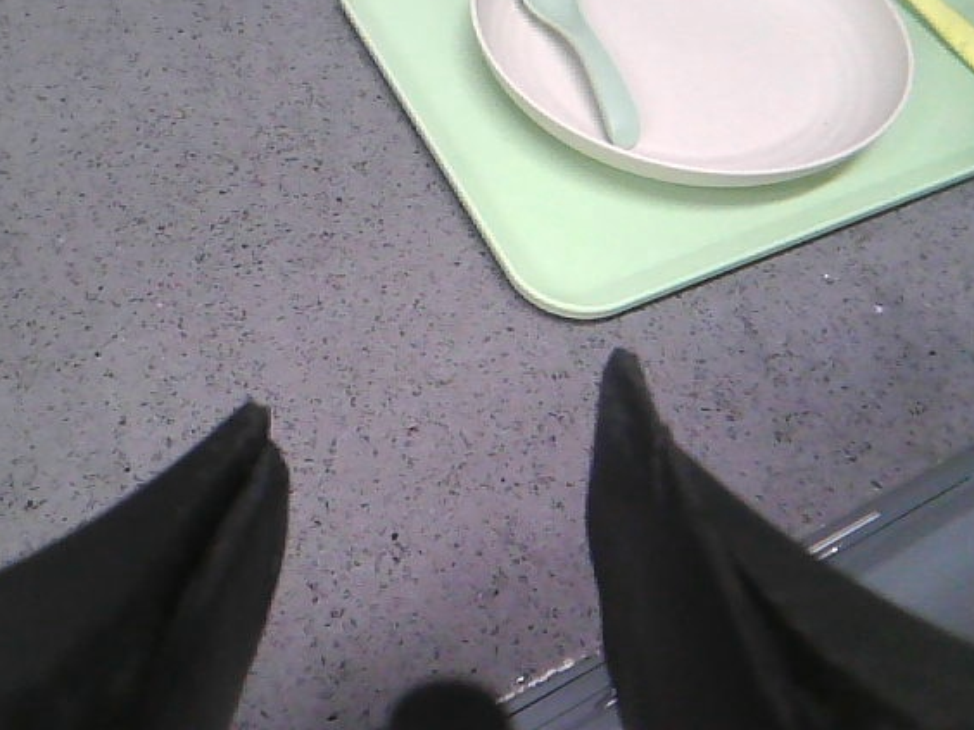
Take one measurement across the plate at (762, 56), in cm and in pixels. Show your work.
Actual size: about 21.9 cm
Opposite edges: (480, 44), (909, 44)
Size in the image = 909 - 480 = 429 px
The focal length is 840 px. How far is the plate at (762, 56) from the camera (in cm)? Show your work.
Distance from the camera = focal length * actual size / size in the image = 840 * 21.9 / 429 = 42.9 cm
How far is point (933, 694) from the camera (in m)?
0.061
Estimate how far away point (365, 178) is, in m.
0.396
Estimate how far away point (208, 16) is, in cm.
45.9
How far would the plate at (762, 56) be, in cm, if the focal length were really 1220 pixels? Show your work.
Distance from the camera = focal length * actual size / size in the image = 1220 * 21.9 / 429 = 62.3 cm
